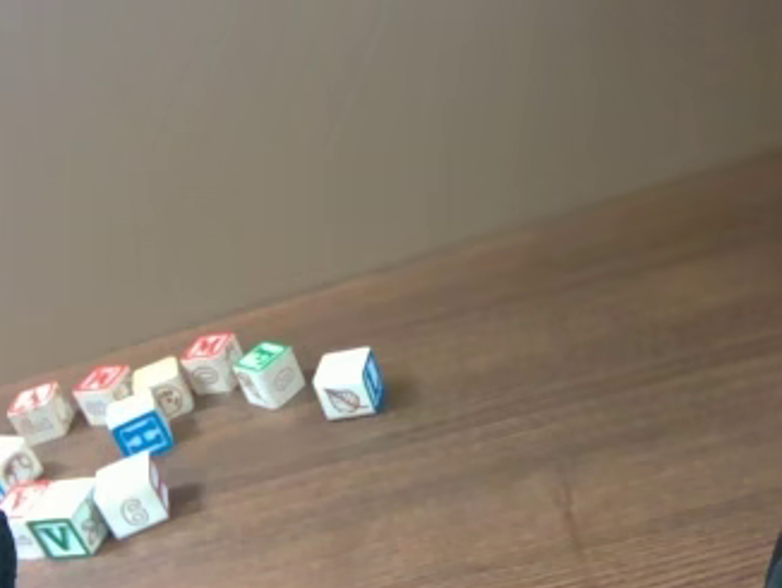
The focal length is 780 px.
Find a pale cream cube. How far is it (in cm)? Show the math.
Position in the image: (128, 486)
Opposite edges: (116, 461), (146, 529)
Span in pixels = √((146 − 116)² + (529 − 461)²) = 74 px
Real span ≈ 4.1 cm
Distance from the camera = focal length × real span ÷ span in pixels = 780 × 4.1 ÷ 74 = 43.2 cm
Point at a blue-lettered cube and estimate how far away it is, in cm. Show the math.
Position in the image: (346, 378)
Opposite edges: (341, 351), (354, 417)
Span in pixels = √((354 − 341)² + (417 − 351)²) = 67 px
Real span ≈ 3.9 cm
Distance from the camera = focal length × real span ÷ span in pixels = 780 × 3.9 ÷ 67 = 45.4 cm
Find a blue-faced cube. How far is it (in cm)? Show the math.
Position in the image: (135, 418)
Opposite edges: (126, 399), (152, 453)
Span in pixels = √((152 − 126)² + (453 − 399)²) = 60 px
Real span ≈ 3.8 cm
Distance from the camera = focal length × real span ÷ span in pixels = 780 × 3.8 ÷ 60 = 49.4 cm
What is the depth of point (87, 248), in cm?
61.5
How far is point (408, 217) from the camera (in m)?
0.625
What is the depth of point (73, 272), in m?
0.623
